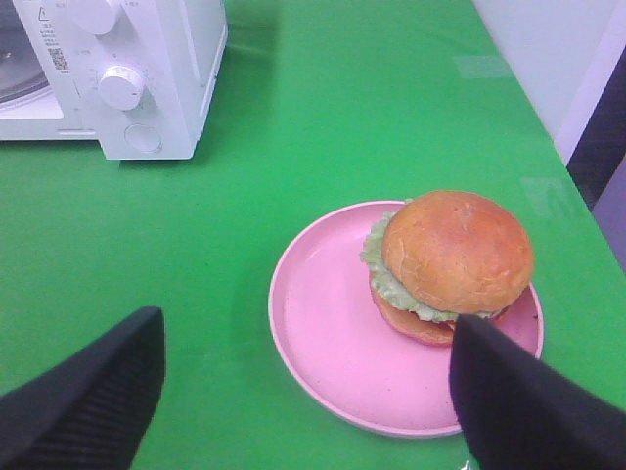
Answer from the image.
* **the surface at column 128, row 113 distance from viewpoint:** 47.0 cm
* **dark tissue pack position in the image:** dark tissue pack not found
* **range offset the surface at column 446, row 23 behind the surface at column 139, row 400:** 62.8 cm
* **estimated depth of the burger:** 33.6 cm
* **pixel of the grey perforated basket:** not in this picture
